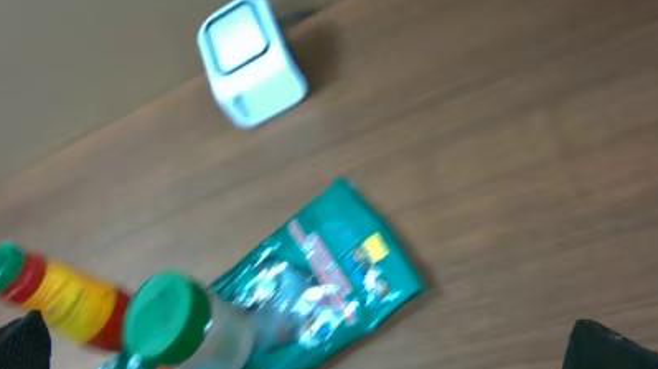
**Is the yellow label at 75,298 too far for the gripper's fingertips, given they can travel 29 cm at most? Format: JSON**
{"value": true}

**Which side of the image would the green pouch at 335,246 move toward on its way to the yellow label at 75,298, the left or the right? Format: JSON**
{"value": "left"}

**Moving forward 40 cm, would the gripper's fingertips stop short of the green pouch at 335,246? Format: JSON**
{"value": false}

